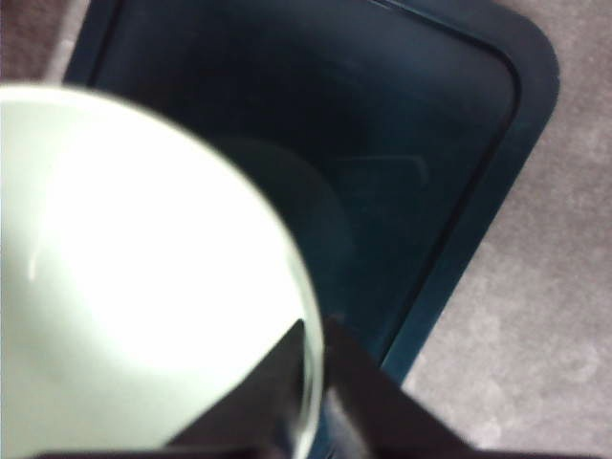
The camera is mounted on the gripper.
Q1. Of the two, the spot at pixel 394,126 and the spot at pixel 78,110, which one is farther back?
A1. The spot at pixel 394,126

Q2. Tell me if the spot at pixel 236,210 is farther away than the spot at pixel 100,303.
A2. No

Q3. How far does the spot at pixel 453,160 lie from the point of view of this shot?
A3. Roughly 14.7 centimetres

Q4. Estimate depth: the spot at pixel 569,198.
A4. Roughly 14.6 centimetres

